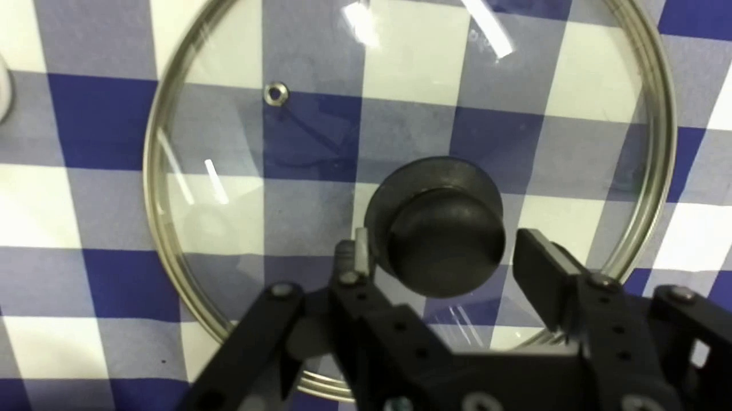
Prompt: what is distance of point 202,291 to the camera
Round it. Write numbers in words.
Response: twenty-one centimetres

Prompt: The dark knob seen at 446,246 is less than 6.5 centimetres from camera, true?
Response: no

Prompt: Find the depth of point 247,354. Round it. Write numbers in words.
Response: nine centimetres

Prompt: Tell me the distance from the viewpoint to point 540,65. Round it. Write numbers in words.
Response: nineteen centimetres

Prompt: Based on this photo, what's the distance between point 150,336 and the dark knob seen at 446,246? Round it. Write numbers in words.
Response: seventeen centimetres

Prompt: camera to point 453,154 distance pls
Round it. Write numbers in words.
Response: twenty centimetres

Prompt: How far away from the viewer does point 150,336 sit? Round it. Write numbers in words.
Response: twenty-two centimetres

